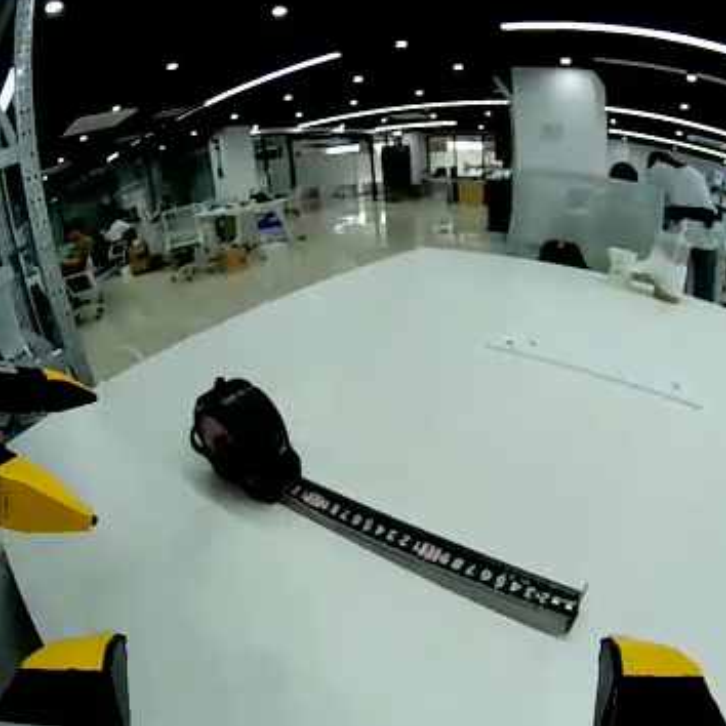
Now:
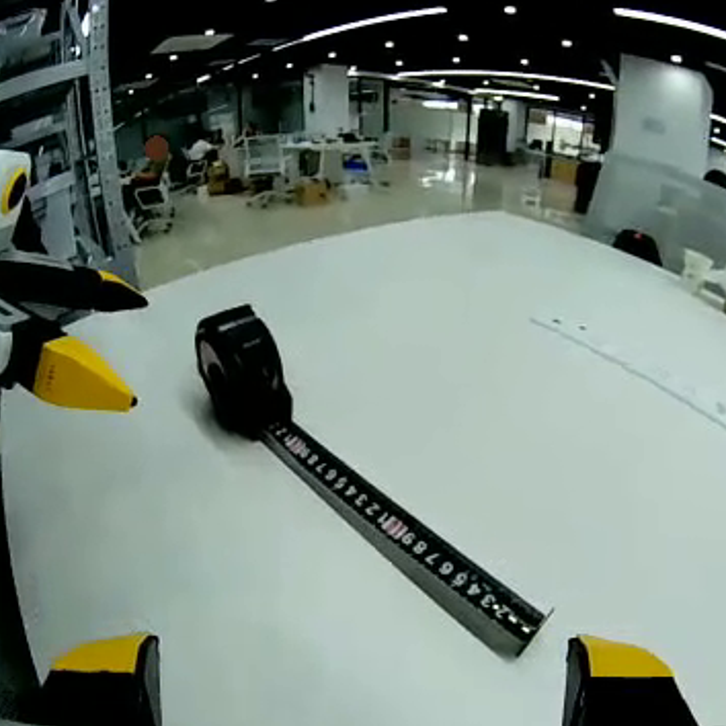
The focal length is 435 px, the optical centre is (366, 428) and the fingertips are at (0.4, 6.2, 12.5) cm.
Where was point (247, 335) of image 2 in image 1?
[249, 404]
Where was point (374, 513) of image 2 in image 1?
[407, 544]
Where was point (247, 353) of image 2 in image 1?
[251, 422]
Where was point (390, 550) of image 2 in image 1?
[431, 572]
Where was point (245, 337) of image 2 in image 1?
[247, 407]
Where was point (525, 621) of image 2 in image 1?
[567, 600]
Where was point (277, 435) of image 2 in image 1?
[294, 494]
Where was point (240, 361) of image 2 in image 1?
[250, 430]
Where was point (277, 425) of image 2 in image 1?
[291, 485]
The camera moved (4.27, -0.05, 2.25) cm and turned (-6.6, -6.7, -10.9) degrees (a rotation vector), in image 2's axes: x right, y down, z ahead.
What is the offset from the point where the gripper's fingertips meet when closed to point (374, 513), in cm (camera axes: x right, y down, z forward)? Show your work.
Match in image 1: (407, 544)
Lens distortion: small
Without the rotation = (407, 544) rotated by (6.6, 6.7, 10.9) degrees = (439, 504)
Disparity in x = 439 - 374 = 65 px
Pixels from centre = 439 - 366 = 73 px
Depth = (focal length * move right - pixels from centre * move ahead) / disparity = (435 * 4.27 - 73 * 2.25) / 65 = (1857.45 - 164.25) / 65 = 1693.2 / 65 = 26.0 cm
Right of the camera = (x - centre x) * depth / focal length = (374 - 366) * 26.0 / 435 = 0.5 cm
Down from the camera = (y - centre y) * depth / focal length = (513 - 428) * 26.0 / 435 = 5.1 cm
From the fingertips = (right, down, depth) - fingertips = (0.5, 5.1, 26.0) - (0.4, 6.2, 12.5) = (0.1, -1.1, 13.5) cm
Would closing now pinch that exact spot? no
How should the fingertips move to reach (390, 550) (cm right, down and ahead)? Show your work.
Match in image 1: (431, 572)
Lens distortion: small
Without the rotation = (431, 572) rotated by (6.6, 6.7, 10.9) degrees = (457, 535)
Disparity in x = 457 - 390 = 67 px
Pixels from centre = 457 - 366 = 91 px
Depth = (focal length * move right - pixels from centre * move ahead) / disparity = (435 * 4.27 - 91 * 2.25) / 67 = (1857.45 - 204.75) / 67 = 1652.7 / 67 = 24.7 cm
Right of the camera: about 1.4 cm
Down from the camera: about 7.2 cm
From the fingertips = (right, down, depth) - fingertips = (1.4, 7.2, 24.7) - (0.4, 6.2, 12.5) = (1.0, 1.0, 12.2) cm
Would closing now pinch that exact spot? no
